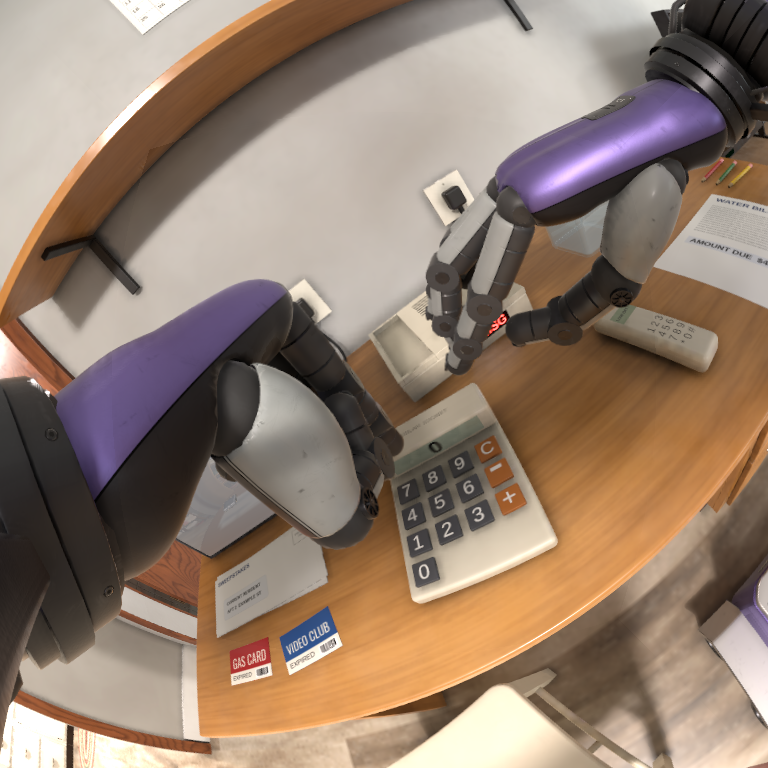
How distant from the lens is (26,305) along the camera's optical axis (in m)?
0.361

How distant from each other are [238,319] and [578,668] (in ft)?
3.445

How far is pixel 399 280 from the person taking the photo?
66.0 cm

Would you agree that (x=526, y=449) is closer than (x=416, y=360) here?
Yes

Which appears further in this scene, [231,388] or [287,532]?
[287,532]

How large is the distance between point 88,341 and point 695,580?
60.60 inches

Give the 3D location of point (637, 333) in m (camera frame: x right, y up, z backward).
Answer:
(0.272, 0.054, -0.301)

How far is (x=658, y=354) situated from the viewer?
0.287 meters

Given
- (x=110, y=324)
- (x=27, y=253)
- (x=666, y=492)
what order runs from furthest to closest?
(x=110, y=324)
(x=27, y=253)
(x=666, y=492)

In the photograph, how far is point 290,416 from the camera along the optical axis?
12.8cm

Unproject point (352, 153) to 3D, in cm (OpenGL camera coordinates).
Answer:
(-5.6, 40.7, -51.7)

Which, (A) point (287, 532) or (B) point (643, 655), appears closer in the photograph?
(A) point (287, 532)

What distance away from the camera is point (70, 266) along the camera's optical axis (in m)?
0.445

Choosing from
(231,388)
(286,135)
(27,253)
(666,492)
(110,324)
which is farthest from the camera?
(110,324)

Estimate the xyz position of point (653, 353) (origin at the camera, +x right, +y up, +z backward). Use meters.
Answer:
(0.293, 0.033, -0.297)

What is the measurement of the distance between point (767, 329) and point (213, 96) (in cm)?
79.9

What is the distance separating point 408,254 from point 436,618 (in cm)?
59.7

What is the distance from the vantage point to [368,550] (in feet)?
1.173

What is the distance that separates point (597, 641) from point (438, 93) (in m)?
1.306

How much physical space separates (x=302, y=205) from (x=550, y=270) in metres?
0.436

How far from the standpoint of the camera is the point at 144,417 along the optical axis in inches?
3.14

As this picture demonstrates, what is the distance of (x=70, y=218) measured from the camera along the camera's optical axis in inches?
12.50

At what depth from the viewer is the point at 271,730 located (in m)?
0.233
